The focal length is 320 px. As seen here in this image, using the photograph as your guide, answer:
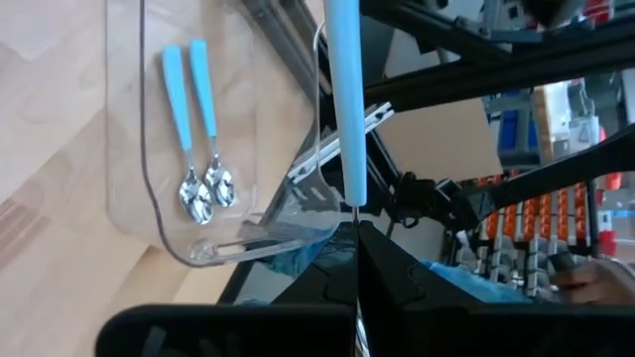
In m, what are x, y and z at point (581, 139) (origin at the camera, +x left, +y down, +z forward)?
(-1.820, -0.294, 2.211)

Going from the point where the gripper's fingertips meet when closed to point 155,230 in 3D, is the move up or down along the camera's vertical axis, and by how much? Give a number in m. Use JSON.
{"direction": "down", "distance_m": 0.023}

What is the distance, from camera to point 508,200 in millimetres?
499

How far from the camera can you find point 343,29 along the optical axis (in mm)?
93

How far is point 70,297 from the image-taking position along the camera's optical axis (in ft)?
0.742

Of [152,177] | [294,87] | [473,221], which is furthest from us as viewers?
[473,221]

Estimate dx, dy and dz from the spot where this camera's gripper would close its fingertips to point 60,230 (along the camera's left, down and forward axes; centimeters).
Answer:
(19.2, 1.5, 11.3)

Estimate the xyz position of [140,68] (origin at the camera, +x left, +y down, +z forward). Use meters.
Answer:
(0.151, -0.095, 0.268)

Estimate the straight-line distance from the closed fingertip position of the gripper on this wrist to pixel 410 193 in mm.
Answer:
505

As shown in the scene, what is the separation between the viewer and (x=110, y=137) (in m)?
0.249

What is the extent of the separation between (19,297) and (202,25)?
26.6cm

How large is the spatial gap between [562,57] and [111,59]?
1.261ft

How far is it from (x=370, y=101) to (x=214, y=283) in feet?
0.915

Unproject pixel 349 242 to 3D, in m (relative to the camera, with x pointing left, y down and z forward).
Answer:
(-0.008, 0.016, 0.085)

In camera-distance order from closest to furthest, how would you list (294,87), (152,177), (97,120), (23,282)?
(23,282)
(97,120)
(152,177)
(294,87)

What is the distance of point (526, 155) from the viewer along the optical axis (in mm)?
2834

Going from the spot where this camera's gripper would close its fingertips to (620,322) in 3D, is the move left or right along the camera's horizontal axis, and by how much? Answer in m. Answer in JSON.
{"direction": "right", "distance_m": 0.022}

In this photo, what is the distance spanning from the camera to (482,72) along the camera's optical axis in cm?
32.4

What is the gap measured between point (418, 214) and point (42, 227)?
0.522 meters

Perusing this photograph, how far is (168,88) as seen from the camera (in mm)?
277

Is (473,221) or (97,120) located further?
(473,221)

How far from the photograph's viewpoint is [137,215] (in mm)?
263

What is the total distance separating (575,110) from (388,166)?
7.473ft

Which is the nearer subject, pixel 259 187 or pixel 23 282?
pixel 23 282

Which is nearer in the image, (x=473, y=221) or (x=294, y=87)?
(x=294, y=87)

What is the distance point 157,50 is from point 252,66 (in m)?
0.109

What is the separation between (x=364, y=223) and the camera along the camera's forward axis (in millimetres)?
101
